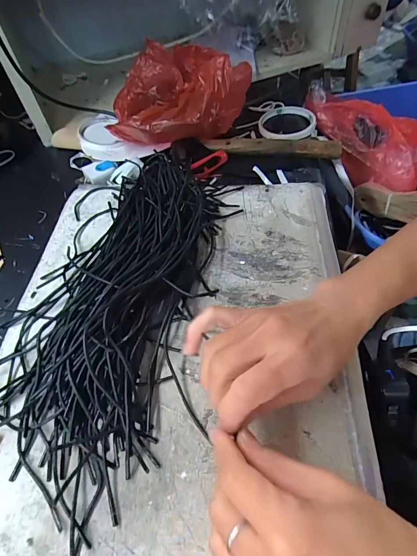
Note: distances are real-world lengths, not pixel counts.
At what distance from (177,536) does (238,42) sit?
0.74 meters

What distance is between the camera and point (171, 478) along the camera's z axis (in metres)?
0.23

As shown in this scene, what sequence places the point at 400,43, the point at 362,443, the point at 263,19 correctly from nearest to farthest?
the point at 362,443 → the point at 263,19 → the point at 400,43

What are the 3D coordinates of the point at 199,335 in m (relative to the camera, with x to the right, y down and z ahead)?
(-0.007, 0.041, 0.240)

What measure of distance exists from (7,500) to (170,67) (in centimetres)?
57.3

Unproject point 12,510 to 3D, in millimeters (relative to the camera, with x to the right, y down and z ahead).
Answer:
(-132, 156, 226)

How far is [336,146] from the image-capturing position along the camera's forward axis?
1.500 ft

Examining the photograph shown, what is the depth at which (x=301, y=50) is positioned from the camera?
2.148 feet

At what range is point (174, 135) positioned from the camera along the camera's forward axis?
0.45m

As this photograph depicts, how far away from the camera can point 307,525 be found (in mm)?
139

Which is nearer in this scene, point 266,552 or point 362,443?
point 266,552

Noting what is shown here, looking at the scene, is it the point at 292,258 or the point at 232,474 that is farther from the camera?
the point at 292,258

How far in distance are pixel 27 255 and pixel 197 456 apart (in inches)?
12.30

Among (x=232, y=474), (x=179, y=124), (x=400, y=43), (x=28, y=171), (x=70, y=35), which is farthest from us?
(x=400, y=43)

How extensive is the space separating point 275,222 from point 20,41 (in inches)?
25.88

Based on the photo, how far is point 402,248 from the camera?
27.2 cm

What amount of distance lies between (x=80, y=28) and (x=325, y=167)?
27.08 inches

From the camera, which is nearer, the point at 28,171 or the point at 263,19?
the point at 28,171

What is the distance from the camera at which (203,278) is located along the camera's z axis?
33.3 centimetres

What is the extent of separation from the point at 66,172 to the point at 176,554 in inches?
18.94

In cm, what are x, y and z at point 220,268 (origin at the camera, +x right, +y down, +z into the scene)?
(1.2, -0.9, 33.8)

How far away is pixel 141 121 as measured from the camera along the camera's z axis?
440mm

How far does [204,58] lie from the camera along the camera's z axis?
1.729ft
